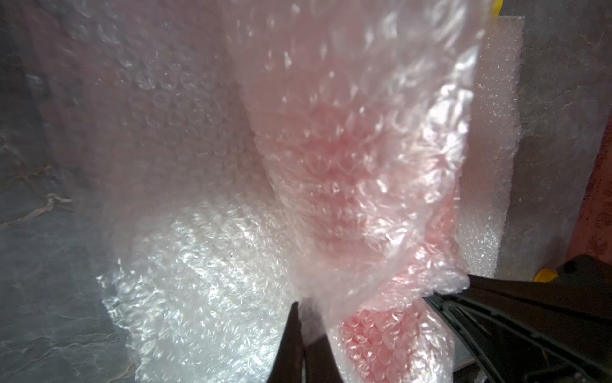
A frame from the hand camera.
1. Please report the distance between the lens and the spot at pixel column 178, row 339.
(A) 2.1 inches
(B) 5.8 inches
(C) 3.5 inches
B
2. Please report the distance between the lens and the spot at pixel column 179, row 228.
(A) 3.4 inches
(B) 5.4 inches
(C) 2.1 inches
B
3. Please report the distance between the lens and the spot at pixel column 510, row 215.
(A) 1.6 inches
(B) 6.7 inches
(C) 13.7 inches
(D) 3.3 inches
C
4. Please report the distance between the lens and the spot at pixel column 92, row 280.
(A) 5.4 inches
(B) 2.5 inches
A
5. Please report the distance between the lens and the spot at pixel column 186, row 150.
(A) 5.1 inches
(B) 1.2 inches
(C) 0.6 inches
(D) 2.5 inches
A
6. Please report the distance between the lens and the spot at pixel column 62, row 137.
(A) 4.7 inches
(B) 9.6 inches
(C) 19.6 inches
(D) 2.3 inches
A
